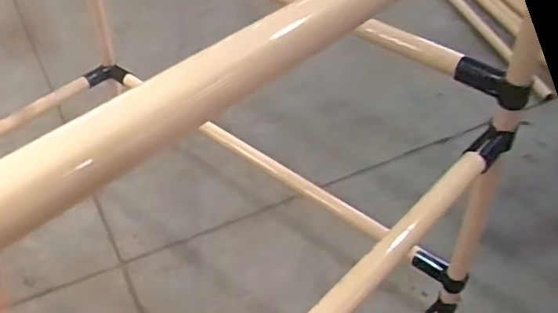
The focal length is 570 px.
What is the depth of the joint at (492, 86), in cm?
68.5
